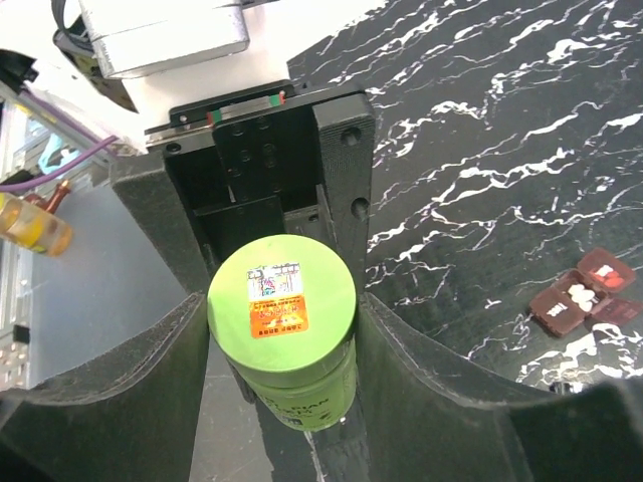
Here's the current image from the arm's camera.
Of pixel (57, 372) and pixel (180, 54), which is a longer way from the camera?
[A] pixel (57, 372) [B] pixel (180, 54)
A
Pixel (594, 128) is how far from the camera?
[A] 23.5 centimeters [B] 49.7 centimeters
B
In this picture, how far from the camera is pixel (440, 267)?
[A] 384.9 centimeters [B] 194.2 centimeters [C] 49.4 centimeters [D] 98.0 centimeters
C
